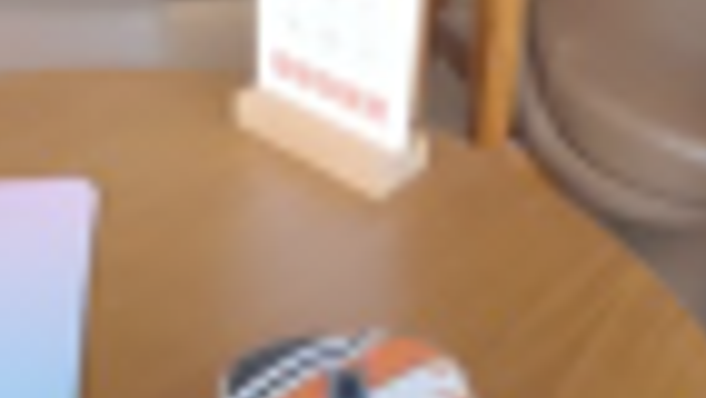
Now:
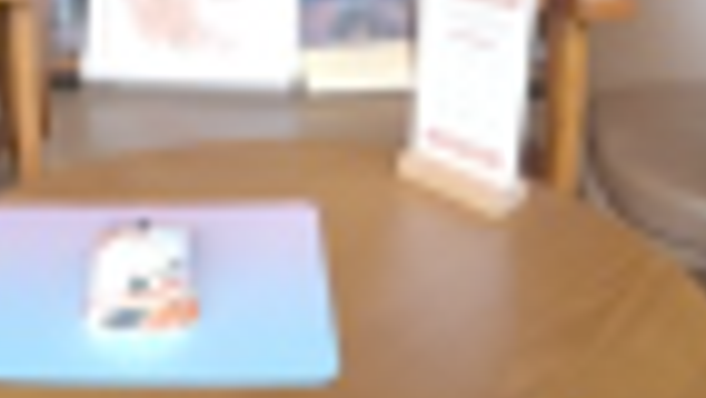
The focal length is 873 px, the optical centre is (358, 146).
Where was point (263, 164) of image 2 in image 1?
[43, 109]
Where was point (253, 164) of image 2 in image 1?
[29, 110]
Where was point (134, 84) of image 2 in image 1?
out of view
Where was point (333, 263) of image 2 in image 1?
[101, 291]
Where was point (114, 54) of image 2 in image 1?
out of view
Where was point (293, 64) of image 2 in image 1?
out of view
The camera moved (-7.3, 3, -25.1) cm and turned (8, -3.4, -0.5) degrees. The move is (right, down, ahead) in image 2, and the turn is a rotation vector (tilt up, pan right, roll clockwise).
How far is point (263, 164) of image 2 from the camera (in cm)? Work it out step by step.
In image 1: (43, 109)
Lens distortion: too large to triangulate
Depth ≈ 74.4 cm
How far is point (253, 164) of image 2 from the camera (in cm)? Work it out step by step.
In image 1: (29, 110)
Lens distortion: too large to triangulate
Depth ≈ 74.3 cm
